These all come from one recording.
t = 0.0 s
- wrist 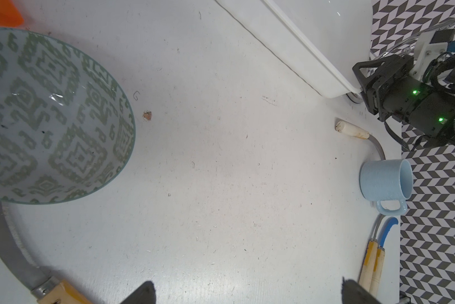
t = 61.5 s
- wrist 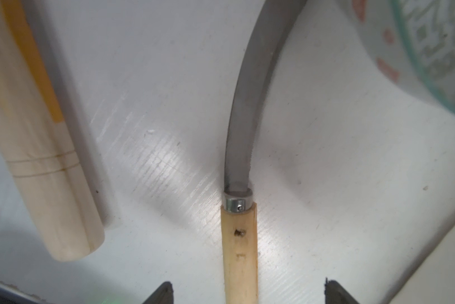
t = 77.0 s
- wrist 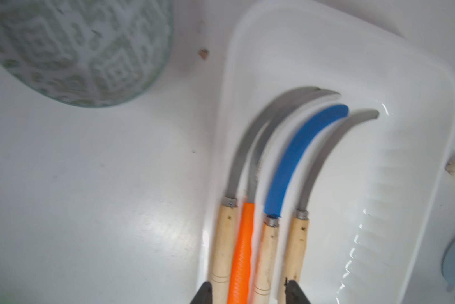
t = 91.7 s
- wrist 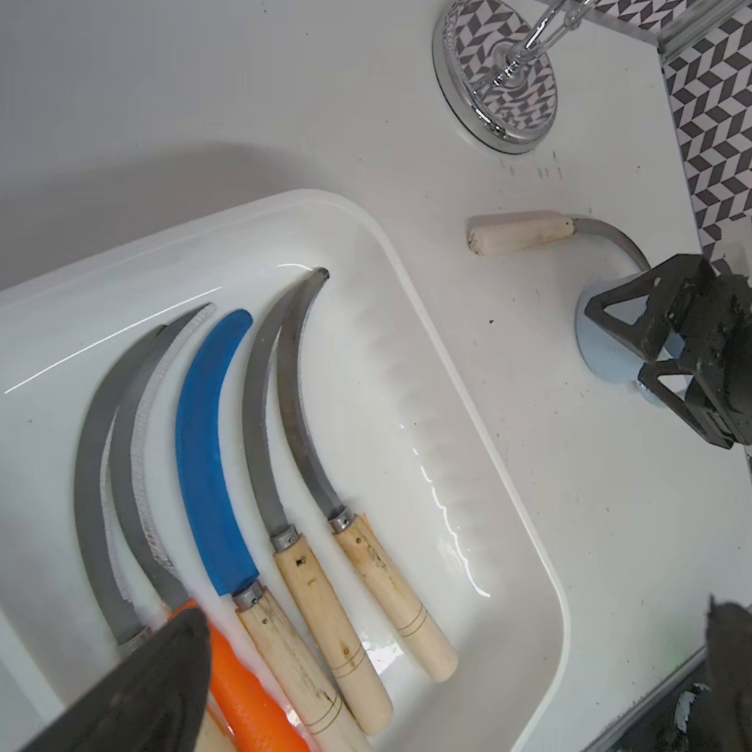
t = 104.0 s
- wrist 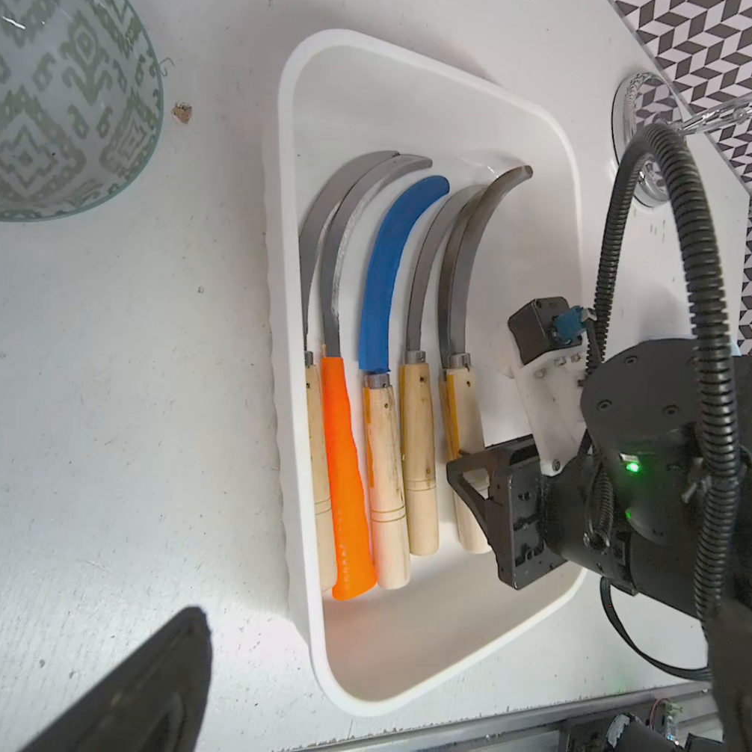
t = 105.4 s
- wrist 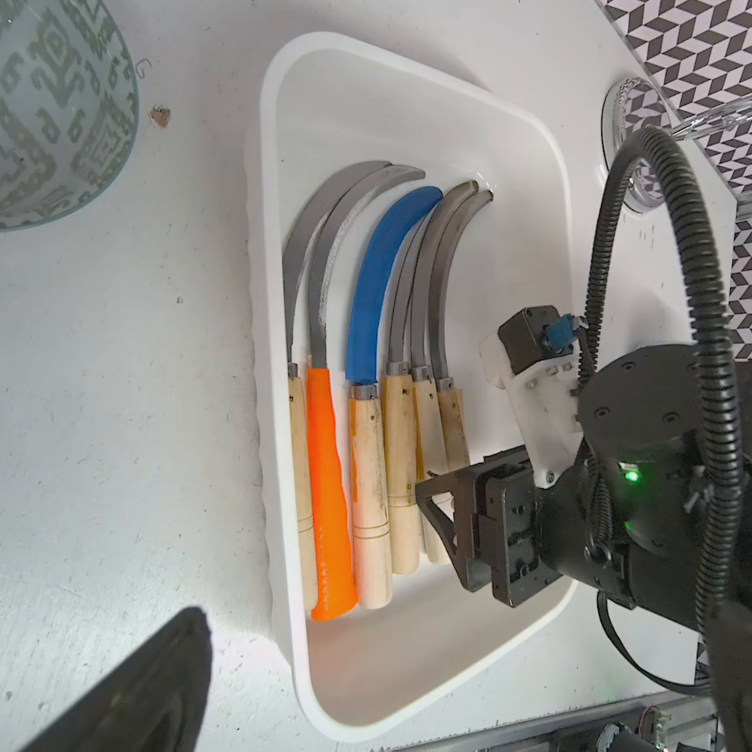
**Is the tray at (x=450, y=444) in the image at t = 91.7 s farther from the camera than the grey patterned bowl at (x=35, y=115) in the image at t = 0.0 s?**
yes

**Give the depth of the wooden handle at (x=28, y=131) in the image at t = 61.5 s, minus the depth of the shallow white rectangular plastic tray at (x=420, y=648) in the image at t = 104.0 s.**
-9.5 inches

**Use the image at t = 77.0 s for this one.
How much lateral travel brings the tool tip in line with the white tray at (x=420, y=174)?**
right 8.4 inches

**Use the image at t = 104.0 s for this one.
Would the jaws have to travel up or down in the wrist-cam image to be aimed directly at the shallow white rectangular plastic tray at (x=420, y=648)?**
down

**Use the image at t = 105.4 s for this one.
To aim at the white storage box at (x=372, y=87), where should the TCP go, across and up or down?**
left 1.3 inches, up 2.9 inches

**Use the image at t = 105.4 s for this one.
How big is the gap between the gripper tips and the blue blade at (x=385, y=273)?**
about 11.5 inches

